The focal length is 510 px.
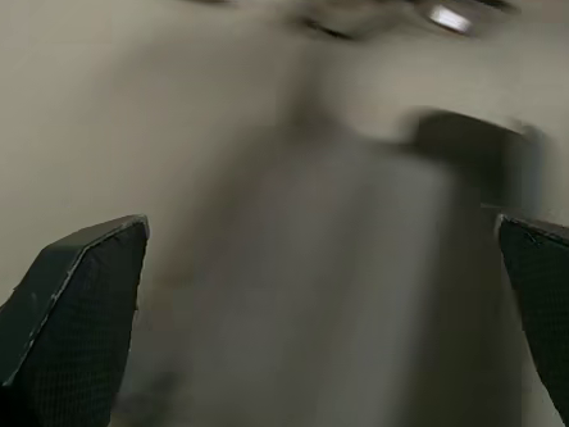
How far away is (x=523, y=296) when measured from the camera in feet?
0.31

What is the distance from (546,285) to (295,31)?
208 mm

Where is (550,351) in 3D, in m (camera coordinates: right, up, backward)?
(0.044, -0.023, -0.085)

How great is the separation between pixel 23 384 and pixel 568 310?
0.08 metres

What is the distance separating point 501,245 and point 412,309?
6.6cm

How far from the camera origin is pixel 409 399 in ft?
0.48

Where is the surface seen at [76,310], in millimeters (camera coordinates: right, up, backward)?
(-28, -13, -69)

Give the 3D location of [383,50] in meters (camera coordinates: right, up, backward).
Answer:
(0.050, 0.082, -0.253)

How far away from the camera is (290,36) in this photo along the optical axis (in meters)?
0.26

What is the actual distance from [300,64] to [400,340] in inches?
5.63

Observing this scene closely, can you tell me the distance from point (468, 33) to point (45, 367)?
26.2cm

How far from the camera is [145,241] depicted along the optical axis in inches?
4.05

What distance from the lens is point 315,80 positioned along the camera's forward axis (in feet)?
0.78

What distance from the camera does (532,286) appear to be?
9.2 cm

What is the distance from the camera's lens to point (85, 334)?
7.1cm

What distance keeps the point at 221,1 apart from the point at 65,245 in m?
0.23

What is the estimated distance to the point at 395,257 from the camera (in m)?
0.18

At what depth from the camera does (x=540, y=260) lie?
0.287ft
